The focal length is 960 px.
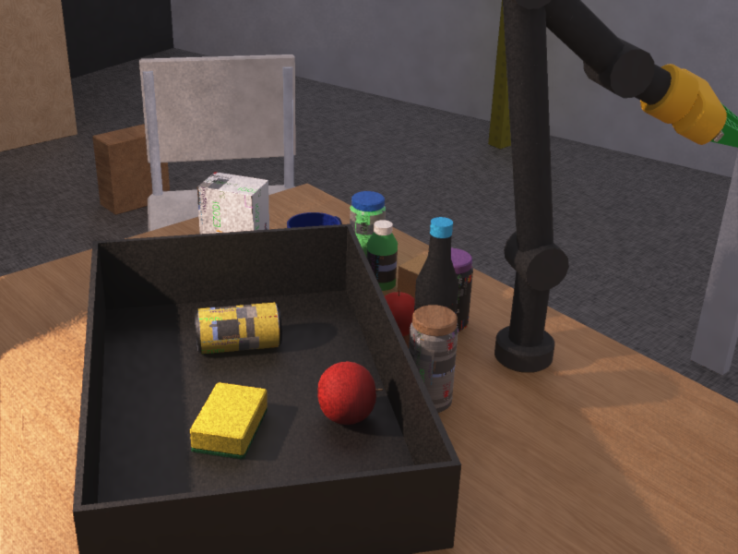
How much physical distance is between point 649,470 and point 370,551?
38.9 cm

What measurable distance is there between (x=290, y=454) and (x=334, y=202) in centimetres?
77.9

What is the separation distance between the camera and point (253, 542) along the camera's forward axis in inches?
39.90

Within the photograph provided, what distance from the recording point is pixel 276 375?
1363 millimetres

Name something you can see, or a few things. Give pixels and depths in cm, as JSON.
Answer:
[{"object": "jar", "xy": [435, 351], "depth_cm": 124.4}, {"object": "sponge", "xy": [229, 421], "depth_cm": 121.0}, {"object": "can", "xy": [238, 328], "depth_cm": 137.6}, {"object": "bottle", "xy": [383, 254], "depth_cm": 155.9}]

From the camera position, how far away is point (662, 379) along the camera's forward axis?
1390 mm

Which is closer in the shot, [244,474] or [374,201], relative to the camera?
[244,474]

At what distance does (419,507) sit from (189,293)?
632mm

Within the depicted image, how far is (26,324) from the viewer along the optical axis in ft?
4.81

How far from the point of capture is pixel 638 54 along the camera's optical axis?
1.23 m

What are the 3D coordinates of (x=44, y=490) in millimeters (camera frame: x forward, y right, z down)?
(1144, -387, 255)

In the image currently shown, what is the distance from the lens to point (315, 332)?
4.808 feet

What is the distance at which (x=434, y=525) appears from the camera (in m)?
1.06

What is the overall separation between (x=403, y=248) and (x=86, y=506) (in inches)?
35.20

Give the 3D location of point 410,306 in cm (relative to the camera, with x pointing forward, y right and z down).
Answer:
(143.8, 6.3, 4.4)

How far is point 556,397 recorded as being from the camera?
1.34 m

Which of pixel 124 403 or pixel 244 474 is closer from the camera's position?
pixel 244 474

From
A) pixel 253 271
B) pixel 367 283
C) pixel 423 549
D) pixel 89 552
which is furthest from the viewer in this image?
pixel 253 271
